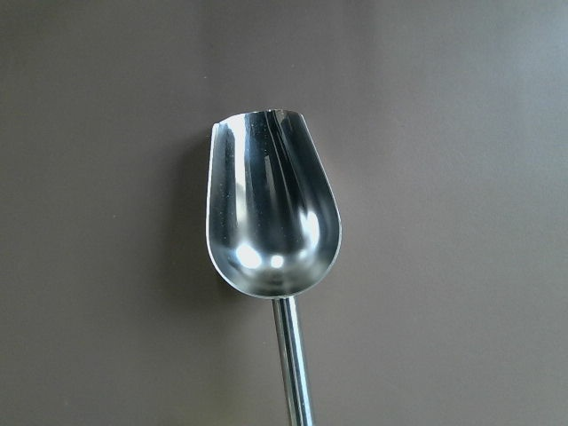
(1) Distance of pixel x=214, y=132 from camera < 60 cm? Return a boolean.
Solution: true
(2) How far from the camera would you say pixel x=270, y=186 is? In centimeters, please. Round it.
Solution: 31 cm
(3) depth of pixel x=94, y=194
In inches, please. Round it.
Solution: 13 in
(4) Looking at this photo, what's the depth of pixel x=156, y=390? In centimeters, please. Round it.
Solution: 34 cm
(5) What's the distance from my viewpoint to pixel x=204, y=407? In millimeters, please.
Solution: 339 mm
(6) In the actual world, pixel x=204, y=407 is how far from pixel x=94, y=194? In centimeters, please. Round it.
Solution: 20 cm
